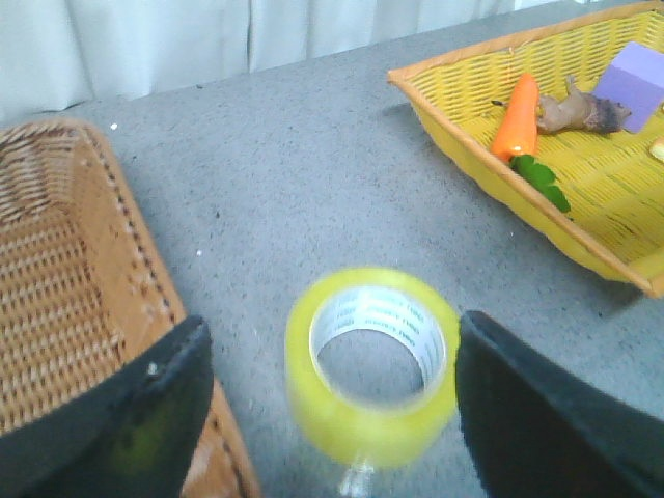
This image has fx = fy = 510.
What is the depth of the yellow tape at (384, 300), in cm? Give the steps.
Actual size ≈ 12.0 cm
Opposite edges: (364, 464), (376, 267)
Apparent size = sqrt((376 - 364)^2 + (464 - 267)^2) = 197 px
Depth = focal length * actual size / apparent size = 510 * 12.0 / 197 = 31.1 cm
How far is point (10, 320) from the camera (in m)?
0.333
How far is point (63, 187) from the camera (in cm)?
39.2
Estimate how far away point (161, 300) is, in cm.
28.9
